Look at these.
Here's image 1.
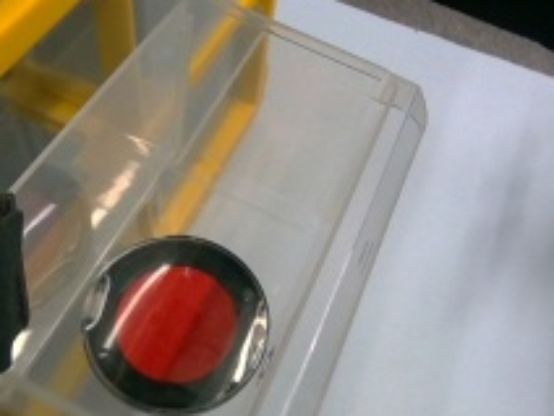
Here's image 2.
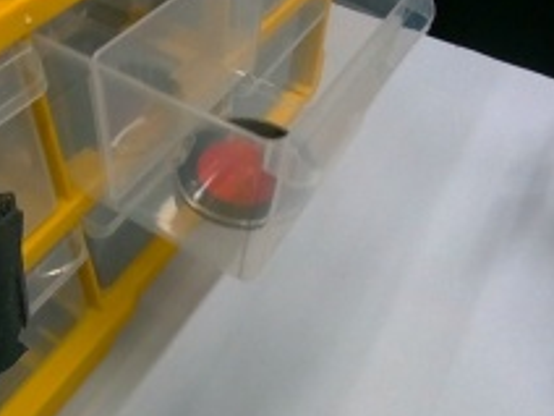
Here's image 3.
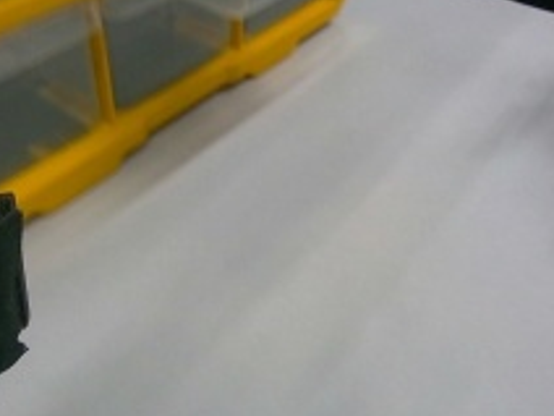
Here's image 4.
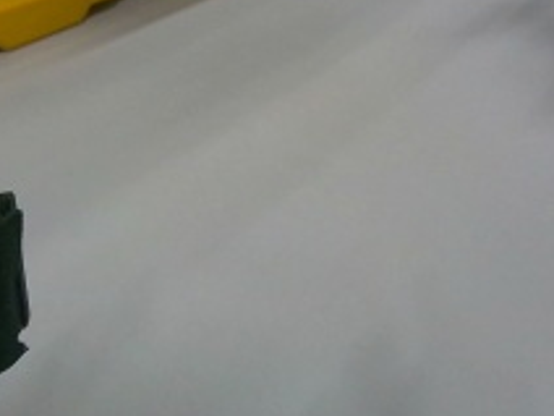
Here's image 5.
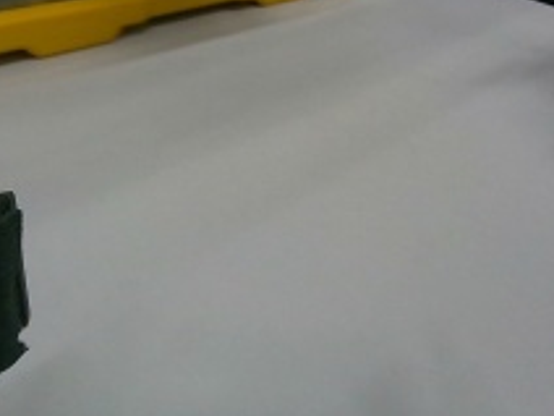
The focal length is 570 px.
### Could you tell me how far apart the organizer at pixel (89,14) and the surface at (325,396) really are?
251 mm

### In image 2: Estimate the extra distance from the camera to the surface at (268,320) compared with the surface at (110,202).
118 mm

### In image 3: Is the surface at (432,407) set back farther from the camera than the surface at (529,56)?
no

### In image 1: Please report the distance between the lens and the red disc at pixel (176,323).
185 mm

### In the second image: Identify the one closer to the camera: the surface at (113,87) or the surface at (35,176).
the surface at (113,87)

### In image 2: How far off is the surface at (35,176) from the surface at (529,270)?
323 mm

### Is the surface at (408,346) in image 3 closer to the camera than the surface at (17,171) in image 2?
no

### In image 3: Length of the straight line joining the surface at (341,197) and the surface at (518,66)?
235 mm

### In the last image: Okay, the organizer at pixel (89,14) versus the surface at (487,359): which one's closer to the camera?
the surface at (487,359)

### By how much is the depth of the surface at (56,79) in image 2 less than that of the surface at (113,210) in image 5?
31 mm

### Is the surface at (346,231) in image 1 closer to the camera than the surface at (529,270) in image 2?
yes

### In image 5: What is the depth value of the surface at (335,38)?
404 mm

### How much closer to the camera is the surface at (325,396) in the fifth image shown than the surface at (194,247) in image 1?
28 mm

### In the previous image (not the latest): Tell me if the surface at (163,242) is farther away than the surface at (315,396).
yes

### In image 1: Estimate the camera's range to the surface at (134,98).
157 mm

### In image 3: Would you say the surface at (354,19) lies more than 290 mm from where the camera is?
yes

